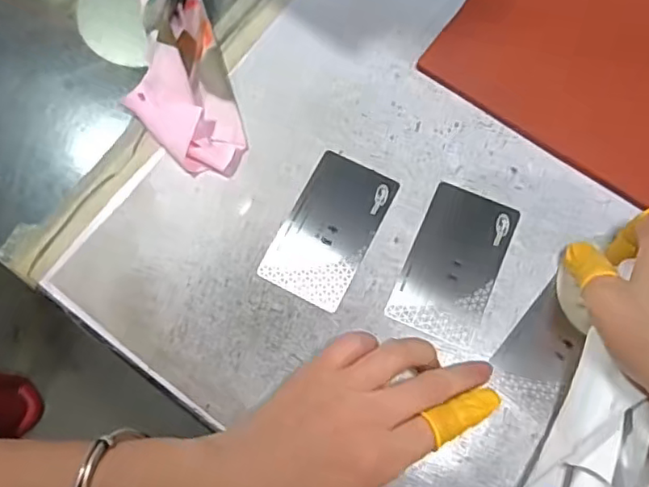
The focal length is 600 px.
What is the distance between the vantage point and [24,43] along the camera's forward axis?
0.410 meters

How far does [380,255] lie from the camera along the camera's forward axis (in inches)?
13.56

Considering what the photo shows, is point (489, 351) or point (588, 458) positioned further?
point (489, 351)

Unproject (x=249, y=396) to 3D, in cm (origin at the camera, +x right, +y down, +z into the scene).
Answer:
(-4.1, 8.3, 32.4)

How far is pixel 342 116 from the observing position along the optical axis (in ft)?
1.215

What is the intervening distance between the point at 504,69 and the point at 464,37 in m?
0.033

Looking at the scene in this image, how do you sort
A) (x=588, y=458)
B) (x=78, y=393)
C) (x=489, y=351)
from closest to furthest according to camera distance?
(x=588, y=458), (x=489, y=351), (x=78, y=393)

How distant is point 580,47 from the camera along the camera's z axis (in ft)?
1.237

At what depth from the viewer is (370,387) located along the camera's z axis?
281 mm

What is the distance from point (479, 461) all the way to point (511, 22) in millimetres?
268

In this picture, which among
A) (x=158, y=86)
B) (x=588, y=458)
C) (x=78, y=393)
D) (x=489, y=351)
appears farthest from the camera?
(x=78, y=393)

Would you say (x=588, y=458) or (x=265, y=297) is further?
(x=265, y=297)

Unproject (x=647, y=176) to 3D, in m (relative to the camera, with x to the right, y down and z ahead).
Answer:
(0.197, -0.041, 0.363)

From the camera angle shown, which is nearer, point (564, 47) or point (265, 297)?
point (265, 297)

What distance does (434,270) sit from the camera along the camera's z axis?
341 millimetres

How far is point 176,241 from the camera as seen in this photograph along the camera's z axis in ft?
1.152

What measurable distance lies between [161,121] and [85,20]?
0.117 meters

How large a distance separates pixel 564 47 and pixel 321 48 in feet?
0.508

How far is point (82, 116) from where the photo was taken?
37.9cm

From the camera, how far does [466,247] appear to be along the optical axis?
0.343 meters

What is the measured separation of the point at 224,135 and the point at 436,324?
0.171m

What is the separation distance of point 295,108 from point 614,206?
0.198m

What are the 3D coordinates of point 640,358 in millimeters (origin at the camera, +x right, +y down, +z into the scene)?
(140, 51, 263)
